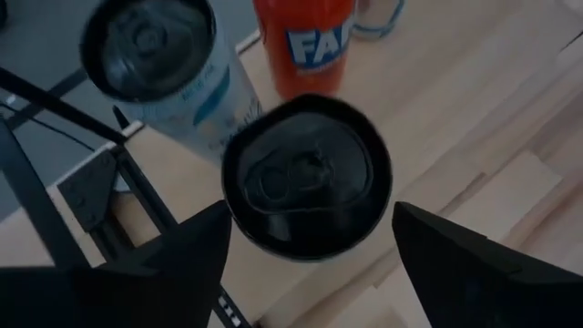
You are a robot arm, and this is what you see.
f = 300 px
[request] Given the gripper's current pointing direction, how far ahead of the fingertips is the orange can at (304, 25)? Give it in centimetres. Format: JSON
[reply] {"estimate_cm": 8.8}
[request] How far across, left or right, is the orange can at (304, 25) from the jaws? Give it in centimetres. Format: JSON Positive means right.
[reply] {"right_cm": -0.4}
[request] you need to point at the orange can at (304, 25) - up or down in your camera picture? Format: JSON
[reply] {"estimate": "up"}
